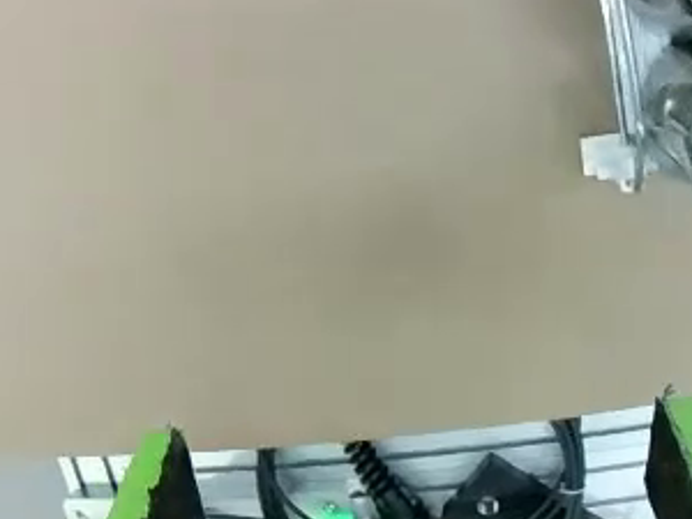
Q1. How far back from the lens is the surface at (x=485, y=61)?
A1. 36 centimeters

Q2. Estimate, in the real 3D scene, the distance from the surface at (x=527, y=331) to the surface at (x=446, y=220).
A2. 7 centimeters

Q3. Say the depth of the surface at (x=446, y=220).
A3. 38 centimeters

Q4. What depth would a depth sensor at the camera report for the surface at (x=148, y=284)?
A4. 42 centimeters

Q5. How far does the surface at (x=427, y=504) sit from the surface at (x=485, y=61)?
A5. 36 centimeters

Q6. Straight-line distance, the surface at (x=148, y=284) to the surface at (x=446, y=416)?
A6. 16 centimeters

